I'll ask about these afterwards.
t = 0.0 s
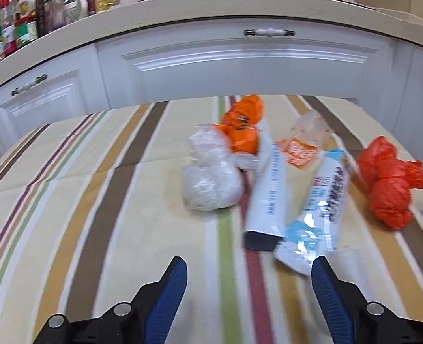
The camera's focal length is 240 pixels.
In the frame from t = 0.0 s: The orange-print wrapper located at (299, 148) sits 26.2 cm from the camera.
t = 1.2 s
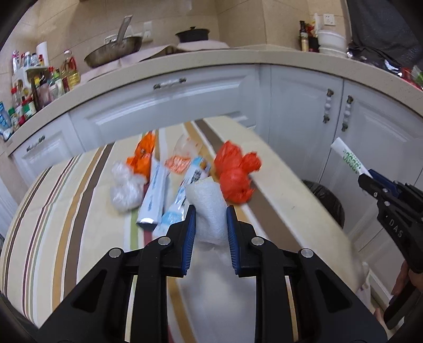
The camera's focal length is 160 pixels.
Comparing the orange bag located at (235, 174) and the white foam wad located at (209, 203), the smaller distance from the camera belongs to the white foam wad.
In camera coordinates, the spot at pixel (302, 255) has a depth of 6.4 cm.
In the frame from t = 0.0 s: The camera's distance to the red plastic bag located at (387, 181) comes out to 16.2 cm.
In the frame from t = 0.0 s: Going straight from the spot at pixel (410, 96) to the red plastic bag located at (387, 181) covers 59.9 cm.
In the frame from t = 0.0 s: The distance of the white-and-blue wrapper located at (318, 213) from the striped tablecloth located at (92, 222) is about 20.7 cm.
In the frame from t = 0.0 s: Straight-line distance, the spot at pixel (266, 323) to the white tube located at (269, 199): 9.0 cm.
